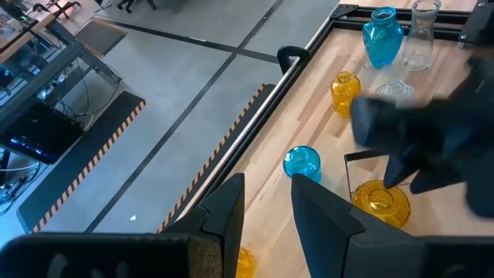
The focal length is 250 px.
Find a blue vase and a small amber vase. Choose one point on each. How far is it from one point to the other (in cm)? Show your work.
Blue vase: at (383, 31), depth ≈ 53.2 cm
Small amber vase: at (345, 85), depth ≈ 50.8 cm
Gap in the image plane ≈ 15.3 cm
Depth gap = 53.2 − 50.8 = 2.4 cm
Total distance = √(gap in the image plane² + depth gap²) = √(15.3² + 2.4²) = 15.5 cm
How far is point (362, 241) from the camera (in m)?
0.055
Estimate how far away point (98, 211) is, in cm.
192.0
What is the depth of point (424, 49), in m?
0.532
